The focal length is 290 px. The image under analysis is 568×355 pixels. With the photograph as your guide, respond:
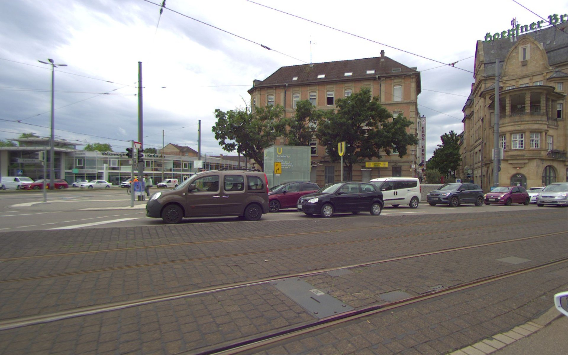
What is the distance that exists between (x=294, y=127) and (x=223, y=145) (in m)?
9.74

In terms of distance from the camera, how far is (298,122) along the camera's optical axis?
37545mm

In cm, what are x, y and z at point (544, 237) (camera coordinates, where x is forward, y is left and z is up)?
(747, -663, -144)

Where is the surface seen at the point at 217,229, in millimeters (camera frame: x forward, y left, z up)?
(7980, 1887, -1303)

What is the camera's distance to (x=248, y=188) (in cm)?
1027

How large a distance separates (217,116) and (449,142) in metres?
51.6

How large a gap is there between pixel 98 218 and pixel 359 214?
32.4ft

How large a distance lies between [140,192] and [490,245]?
63.6 ft

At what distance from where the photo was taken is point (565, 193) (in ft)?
64.9

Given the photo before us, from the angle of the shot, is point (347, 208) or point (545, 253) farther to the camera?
point (347, 208)

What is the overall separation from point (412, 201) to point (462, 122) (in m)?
61.3

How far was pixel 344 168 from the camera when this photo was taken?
4234 cm

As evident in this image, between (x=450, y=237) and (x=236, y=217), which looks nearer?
(x=450, y=237)

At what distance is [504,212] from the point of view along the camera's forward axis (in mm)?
13632

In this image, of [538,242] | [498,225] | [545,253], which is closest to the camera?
[545,253]

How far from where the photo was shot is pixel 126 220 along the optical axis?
9477 millimetres

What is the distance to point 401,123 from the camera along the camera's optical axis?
3094cm

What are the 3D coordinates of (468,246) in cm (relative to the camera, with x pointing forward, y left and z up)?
(635, -397, -140)

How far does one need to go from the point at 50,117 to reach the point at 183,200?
34749 millimetres

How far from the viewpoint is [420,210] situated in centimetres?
1440

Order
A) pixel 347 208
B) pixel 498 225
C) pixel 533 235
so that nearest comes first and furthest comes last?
pixel 533 235
pixel 498 225
pixel 347 208

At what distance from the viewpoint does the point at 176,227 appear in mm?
7915

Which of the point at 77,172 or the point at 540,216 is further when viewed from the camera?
the point at 77,172
